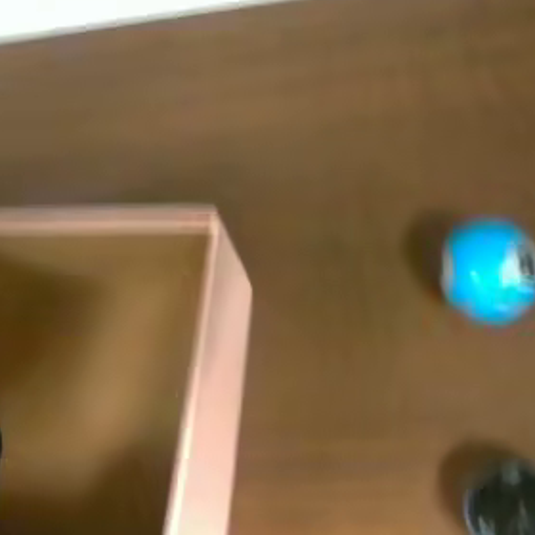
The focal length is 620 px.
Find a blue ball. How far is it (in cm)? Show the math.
Position in the image: (493, 266)
Edge pixels: (492, 220), (492, 323)
Apparent size = 323 - 220 = 103 px
Physical size ≈ 6.1 cm
Distance = focal length × physical size / apparent size = 620 × 6.1 / 103 = 36.7 cm
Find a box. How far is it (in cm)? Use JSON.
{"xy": [73, 304], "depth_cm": 43.6}
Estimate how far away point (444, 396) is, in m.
0.37
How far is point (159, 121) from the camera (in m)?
0.52
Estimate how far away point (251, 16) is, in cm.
57.2
